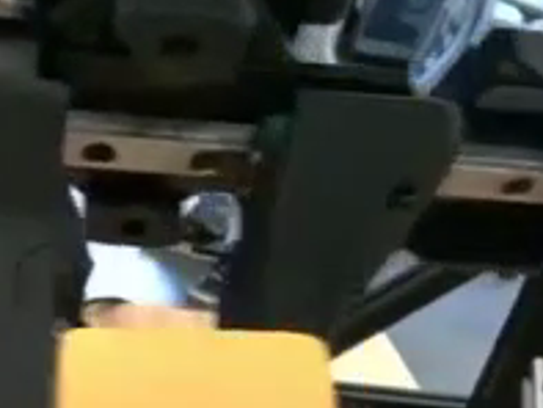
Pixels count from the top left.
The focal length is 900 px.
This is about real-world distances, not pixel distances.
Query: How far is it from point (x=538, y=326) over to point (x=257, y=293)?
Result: ~53.4 cm
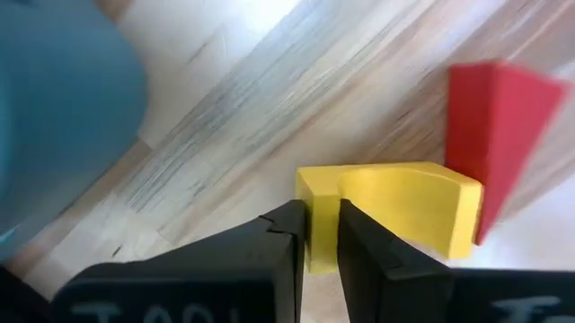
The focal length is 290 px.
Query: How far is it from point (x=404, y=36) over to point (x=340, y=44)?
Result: ~2.4 cm
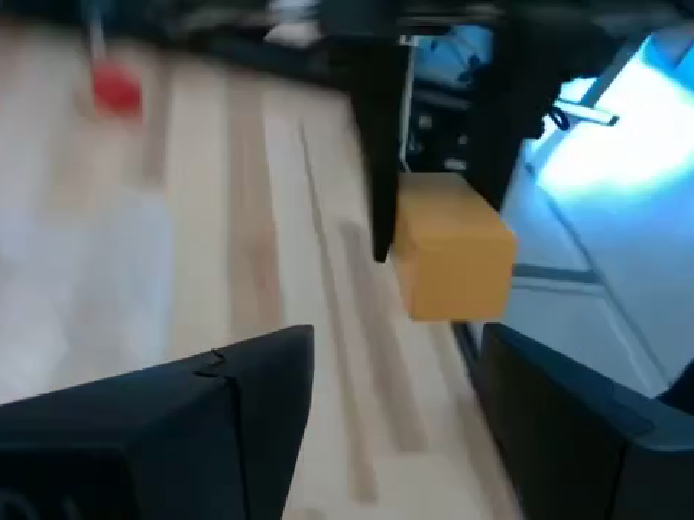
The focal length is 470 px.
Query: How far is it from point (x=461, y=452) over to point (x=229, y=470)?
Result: ~29.8 cm
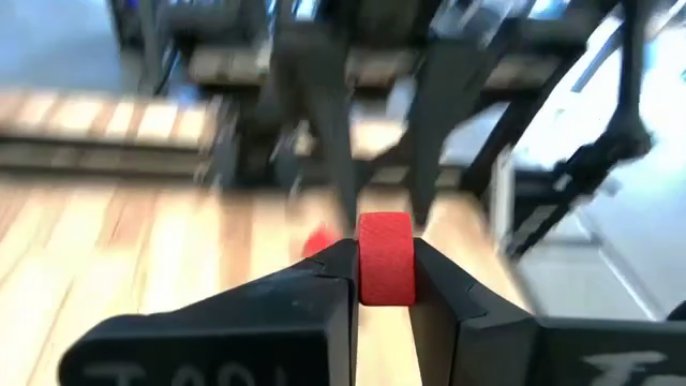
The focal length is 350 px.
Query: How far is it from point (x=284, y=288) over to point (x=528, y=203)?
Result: ~66.6 cm
